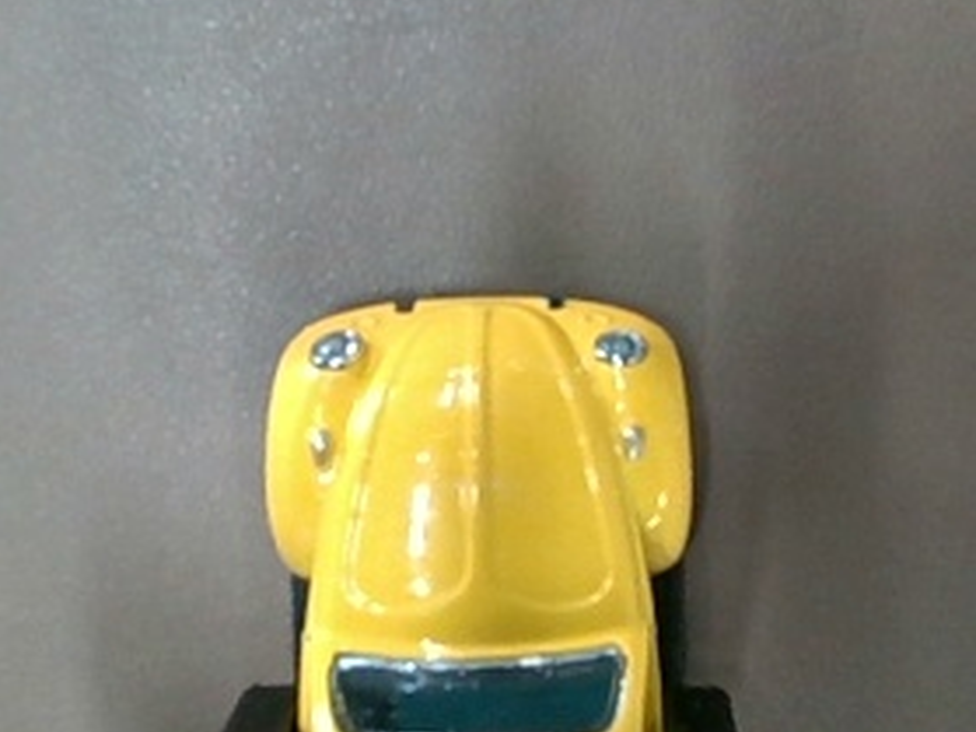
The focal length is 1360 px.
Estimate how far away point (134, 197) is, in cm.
16.2
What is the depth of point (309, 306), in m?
0.163
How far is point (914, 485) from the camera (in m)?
0.164
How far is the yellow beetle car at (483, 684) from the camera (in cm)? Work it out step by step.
True span ≈ 3.7 cm
Edges: (299, 684), (662, 684)
Span in the image = 662 - 299 = 363 px
Depth = focal length * true span / span in the image = 1360 * 3.7 / 363 = 13.9 cm
